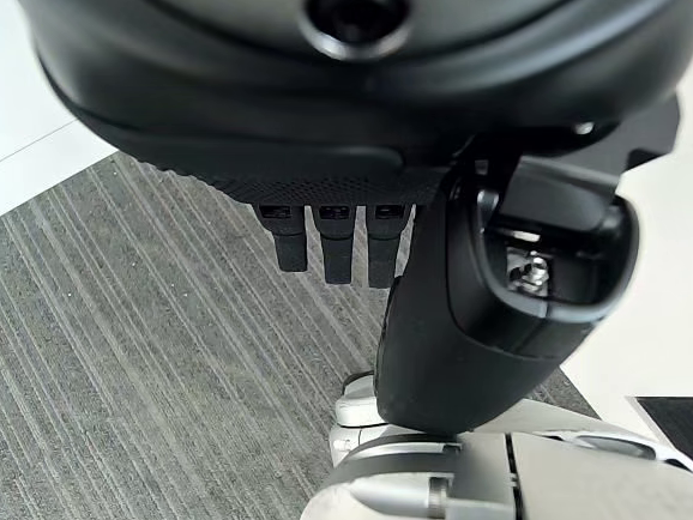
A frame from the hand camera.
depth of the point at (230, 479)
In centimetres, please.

It's about 54.6 cm away.

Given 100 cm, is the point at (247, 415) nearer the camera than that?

Yep.

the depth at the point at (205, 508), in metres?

Its depth is about 0.537 m.

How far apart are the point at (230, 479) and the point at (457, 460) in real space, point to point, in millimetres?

My estimate is 559 mm.

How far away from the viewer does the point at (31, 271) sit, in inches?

About 24.8 in from the camera.

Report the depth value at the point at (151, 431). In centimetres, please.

About 56.4 cm from the camera.

